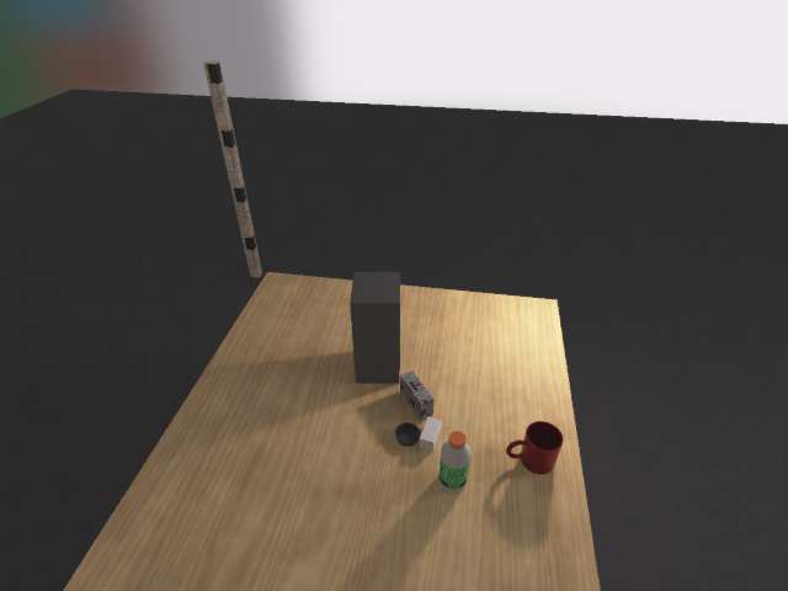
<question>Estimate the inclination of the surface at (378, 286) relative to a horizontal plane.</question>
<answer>0°.</answer>
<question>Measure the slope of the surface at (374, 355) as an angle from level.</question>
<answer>90°.</answer>
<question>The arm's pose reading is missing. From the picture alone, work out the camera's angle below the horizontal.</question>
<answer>38°.</answer>
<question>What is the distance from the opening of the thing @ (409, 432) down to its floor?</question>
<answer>1.2 cm.</answer>
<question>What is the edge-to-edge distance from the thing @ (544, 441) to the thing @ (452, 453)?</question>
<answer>8.6 cm.</answer>
